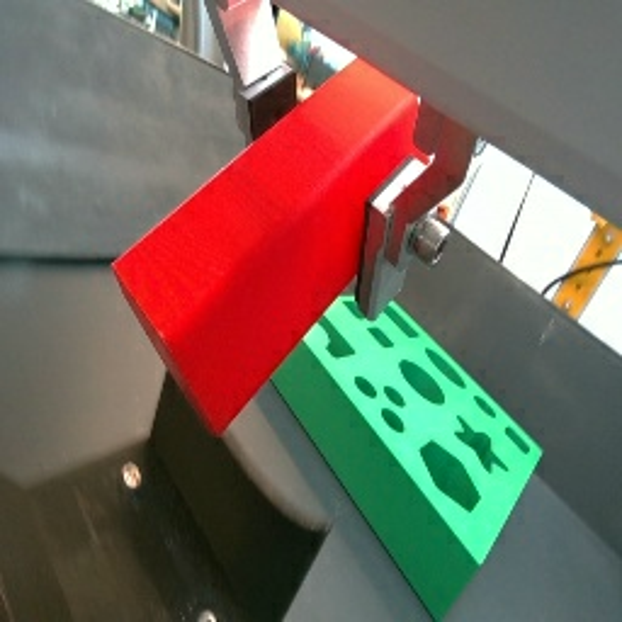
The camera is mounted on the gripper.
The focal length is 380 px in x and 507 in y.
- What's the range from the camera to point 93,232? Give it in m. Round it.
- 0.35 m
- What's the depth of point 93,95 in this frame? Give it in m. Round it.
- 0.37 m
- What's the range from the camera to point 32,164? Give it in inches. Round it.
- 13 in
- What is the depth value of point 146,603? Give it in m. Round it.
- 0.18 m
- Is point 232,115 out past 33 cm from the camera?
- yes
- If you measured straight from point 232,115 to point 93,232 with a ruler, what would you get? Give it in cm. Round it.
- 25 cm
